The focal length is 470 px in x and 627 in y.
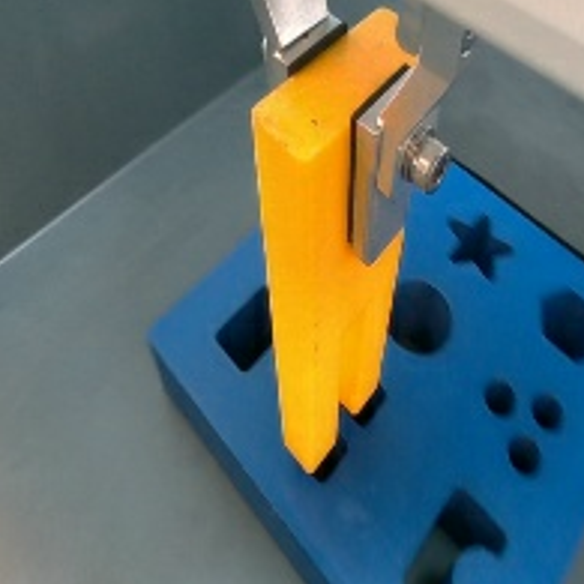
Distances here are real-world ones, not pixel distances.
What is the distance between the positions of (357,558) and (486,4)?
19.6cm

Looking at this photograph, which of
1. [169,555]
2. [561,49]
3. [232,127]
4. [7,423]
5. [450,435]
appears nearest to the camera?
[561,49]

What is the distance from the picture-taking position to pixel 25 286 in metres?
0.359

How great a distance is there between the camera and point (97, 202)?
399 mm

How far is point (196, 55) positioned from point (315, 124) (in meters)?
0.354

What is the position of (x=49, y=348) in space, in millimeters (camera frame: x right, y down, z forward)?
(-168, 30, 333)

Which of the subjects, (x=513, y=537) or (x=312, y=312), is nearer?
(x=312, y=312)

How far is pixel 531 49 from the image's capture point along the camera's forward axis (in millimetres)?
69

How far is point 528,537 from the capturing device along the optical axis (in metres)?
0.221

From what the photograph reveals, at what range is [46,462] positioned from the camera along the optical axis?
0.295 m

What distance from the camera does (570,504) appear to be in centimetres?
22.8

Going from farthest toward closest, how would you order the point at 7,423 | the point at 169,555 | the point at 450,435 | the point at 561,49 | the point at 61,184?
1. the point at 61,184
2. the point at 7,423
3. the point at 169,555
4. the point at 450,435
5. the point at 561,49

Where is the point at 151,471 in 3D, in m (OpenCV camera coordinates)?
(-0.086, 0.083, 0.291)

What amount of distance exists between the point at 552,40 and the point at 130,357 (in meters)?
0.308

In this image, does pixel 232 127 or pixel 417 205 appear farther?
pixel 232 127

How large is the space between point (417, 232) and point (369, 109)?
0.682ft

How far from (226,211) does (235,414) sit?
173 millimetres

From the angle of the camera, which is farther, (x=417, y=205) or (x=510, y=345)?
(x=417, y=205)

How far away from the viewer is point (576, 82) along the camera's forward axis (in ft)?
0.217

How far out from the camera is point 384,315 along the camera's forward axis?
19.2cm

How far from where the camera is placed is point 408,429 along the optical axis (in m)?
0.248

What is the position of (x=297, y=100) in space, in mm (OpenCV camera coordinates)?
(2, -37, 121)

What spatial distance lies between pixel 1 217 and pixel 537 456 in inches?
15.18
